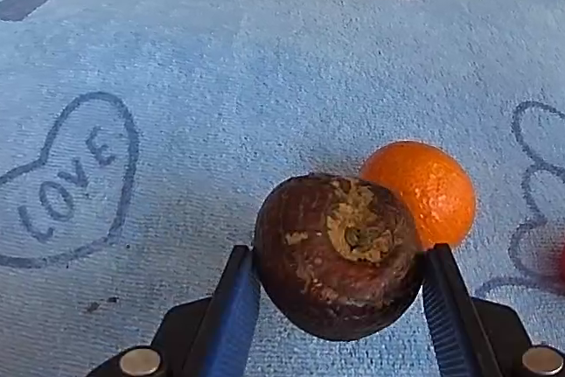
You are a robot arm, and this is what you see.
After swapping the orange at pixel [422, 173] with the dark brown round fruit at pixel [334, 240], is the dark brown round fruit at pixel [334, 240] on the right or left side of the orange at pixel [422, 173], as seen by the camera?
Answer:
right
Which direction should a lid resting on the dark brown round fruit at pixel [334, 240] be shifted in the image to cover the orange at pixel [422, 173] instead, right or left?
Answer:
right
